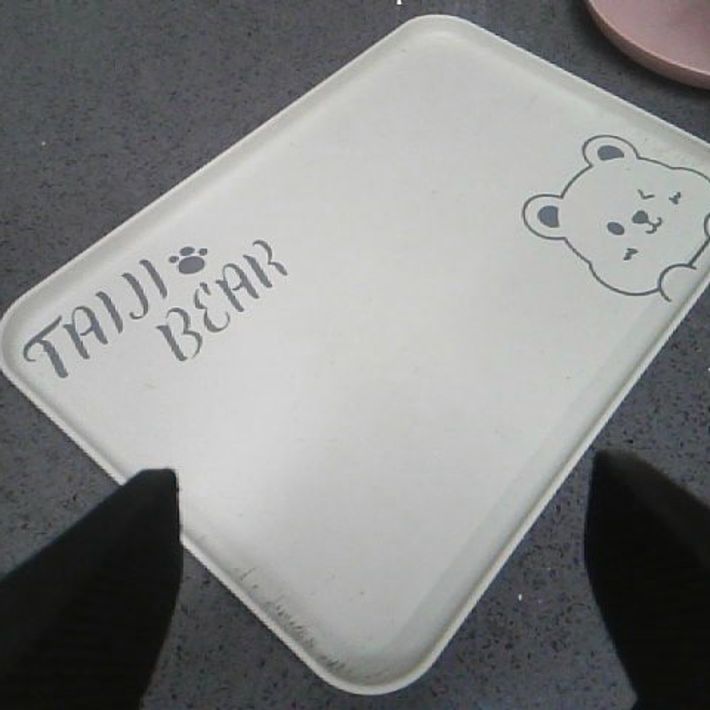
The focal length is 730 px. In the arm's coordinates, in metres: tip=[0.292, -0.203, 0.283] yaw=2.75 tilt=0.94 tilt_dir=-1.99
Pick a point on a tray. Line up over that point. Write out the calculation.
Tray: at (382, 321)
Going straight down, the gripper lands at: (347, 670)
Error right in the picture ≈ 0.015 m
Error up in the picture ≈ 0.168 m
Picture right, in the arm's axes = (cos(yaw), sin(yaw)) = (cos(2.75), sin(2.75)) = (-0.924, 0.382)
Picture up, in the arm's axes = (-sin(yaw), cos(yaw)) = (-0.382, -0.924)
Move = error right * picture right + error up * picture up = 0.015 * (-0.924, 0.382) + 0.168 * (-0.382, -0.924) = (-0.078, -0.150) m
New position = tip + move = (0.292, -0.203) + (-0.078, -0.150) = (0.214, -0.353) m
Distance to move = sqrt((-0.078)^2 + (-0.150)^2) = 0.169 m
Lined up already (within 0.02 m)? 0.169 >= 0.02, so no
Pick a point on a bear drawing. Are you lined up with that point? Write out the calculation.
Bear drawing: at (635, 215)
Going straight down, the gripper lands at: (347, 670)
Error right in the picture ≈ 0.166 m
Error up in the picture ≈ 0.246 m
Picture right, in the arm's axes = (cos(yaw), sin(yaw)) = (cos(2.75), sin(2.75)) = (-0.924, 0.382)
Picture up, in the arm's axes = (-sin(yaw), cos(yaw)) = (-0.382, -0.924)
Move = error right * picture right + error up * picture up = 0.166 * (-0.924, 0.382) + 0.246 * (-0.382, -0.924) = (-0.247, -0.164) m
New position = tip + move = (0.292, -0.203) + (-0.247, -0.164) = (0.045, -0.367) m
Distance to move = sqrt((-0.247)^2 + (-0.164)^2) = 0.296 m
Lined up (within 0.02 m)? 0.296 >= 0.02, so no
